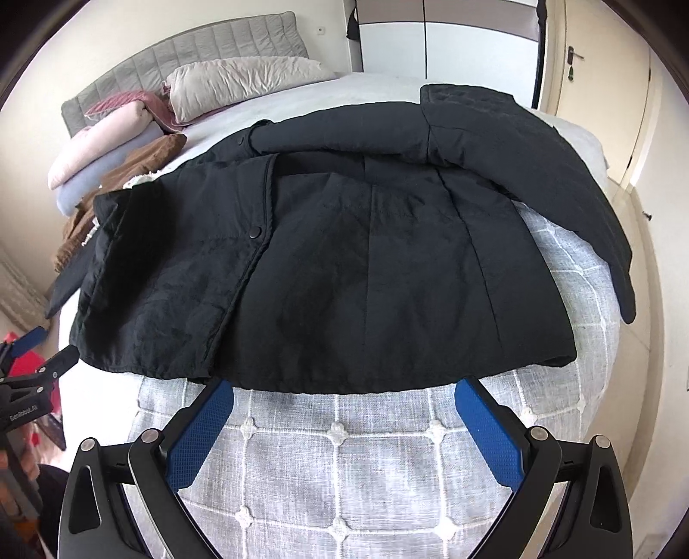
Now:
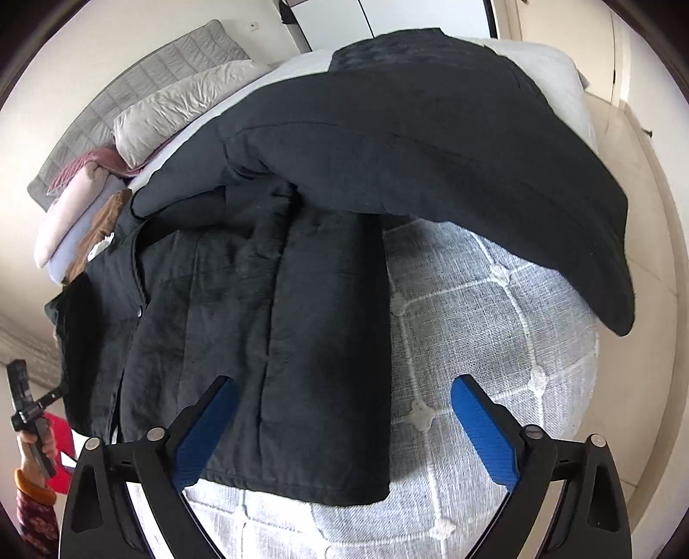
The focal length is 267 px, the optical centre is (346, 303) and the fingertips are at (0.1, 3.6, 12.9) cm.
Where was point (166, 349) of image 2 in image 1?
[343, 262]
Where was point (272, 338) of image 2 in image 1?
[483, 267]
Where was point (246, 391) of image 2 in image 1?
[471, 298]
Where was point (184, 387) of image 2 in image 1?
[380, 299]
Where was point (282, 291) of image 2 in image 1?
[482, 242]
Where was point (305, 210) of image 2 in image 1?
[462, 201]
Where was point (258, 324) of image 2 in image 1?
[470, 257]
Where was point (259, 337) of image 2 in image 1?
[474, 265]
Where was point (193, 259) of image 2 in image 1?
[370, 199]
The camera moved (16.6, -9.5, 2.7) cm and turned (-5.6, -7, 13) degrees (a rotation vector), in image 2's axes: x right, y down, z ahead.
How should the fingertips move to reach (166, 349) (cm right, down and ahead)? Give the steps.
In image 1: (343, 262)
Lens distortion: too large to triangulate
Depth by eye: about 18.0 cm
Right of the camera: about -14.8 cm
Down from the camera: about 3.8 cm
Offset = (right, down, depth) - fingertips = (-14.8, 3.8, 18.0) - (0.1, 3.6, 12.9) = (-14.9, 0.2, 5.1) cm
Would the fingertips close on that exact spot? no
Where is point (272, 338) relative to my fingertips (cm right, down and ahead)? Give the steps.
In image 1: (483, 267)
Lens distortion: too large to triangulate
Depth by eye: about 14.7 cm
Right of the camera = (x - centre x) * depth / focal length = (272 - 346) * 14.7 / 267 = -4.1 cm
Down from the camera = (y - centre y) * depth / focal length = (338 - 303) * 14.7 / 267 = 1.9 cm
Offset = (right, down, depth) - fingertips = (-4.1, 1.9, 14.7) - (0.1, 3.6, 12.9) = (-4.2, -1.7, 1.8) cm
Would the fingertips close on that exact spot? no
